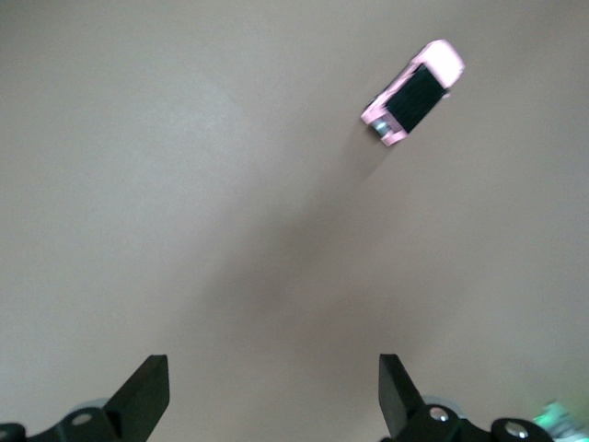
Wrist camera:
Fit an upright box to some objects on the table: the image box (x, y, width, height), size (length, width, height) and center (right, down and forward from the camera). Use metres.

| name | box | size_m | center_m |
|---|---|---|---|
| pink toy car | [362, 40, 102, 105] | [0.123, 0.052, 0.039] | [0.134, -0.147, 0.399] |

